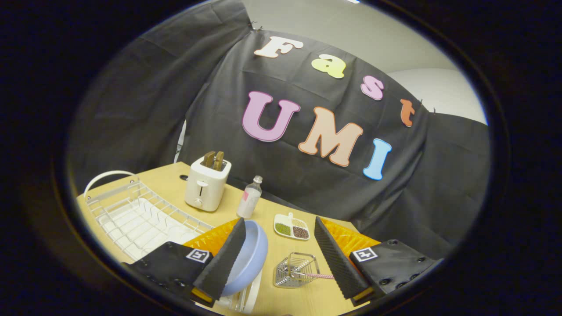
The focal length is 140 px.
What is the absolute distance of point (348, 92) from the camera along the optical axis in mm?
769

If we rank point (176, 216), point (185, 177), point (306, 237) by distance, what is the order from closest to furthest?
point (176, 216) → point (306, 237) → point (185, 177)

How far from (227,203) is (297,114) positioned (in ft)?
2.145

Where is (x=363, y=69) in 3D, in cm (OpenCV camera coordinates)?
(61.1, -83.2, 73.7)

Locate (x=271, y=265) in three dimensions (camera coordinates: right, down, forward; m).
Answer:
(-0.035, 0.333, 0.308)

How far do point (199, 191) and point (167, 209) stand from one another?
5.73 inches

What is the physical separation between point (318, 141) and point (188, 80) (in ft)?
3.021

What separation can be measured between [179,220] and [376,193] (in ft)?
3.466

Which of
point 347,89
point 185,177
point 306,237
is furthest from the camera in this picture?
point 347,89

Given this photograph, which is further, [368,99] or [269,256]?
[368,99]

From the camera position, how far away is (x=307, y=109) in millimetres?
787

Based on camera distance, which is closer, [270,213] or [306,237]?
[306,237]

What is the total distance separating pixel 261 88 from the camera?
2.517ft

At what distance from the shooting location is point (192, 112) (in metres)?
0.746

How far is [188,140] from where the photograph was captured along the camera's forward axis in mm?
791

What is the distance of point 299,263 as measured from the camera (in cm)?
33.8

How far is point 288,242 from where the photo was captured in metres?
0.442

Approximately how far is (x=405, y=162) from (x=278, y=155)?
91.7cm

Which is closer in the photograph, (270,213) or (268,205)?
(270,213)

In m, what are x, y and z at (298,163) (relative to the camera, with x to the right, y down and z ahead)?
(0.086, -0.002, 0.827)

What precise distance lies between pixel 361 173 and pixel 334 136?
324 millimetres

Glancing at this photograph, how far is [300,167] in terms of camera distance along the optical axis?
830 mm

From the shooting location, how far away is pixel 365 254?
57 millimetres
